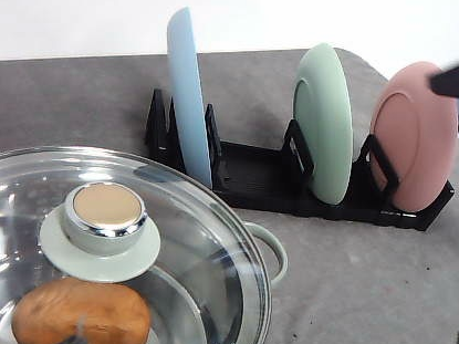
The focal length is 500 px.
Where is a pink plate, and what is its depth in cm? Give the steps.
Location: (415, 122)
Endpoints: (399, 72), (437, 195)
Span in the image = √((437 - 399)² + (195 - 72)²) = 129 px
Real span ≈ 17.6 cm
Distance from the camera = focal length · real span / span in the image = 500 · 17.6 / 129 = 68.2 cm
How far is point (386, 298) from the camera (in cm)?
61.4
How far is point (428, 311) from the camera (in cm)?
62.3
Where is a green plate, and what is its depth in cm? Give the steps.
Location: (322, 102)
Endpoints: (314, 46), (332, 203)
Span in the image = √((332 - 314)² + (203 - 46)²) = 158 px
Real span ≈ 19.6 cm
Distance from the camera = focal length · real span / span in the image = 500 · 19.6 / 158 = 62.0 cm
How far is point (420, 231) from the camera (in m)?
0.74
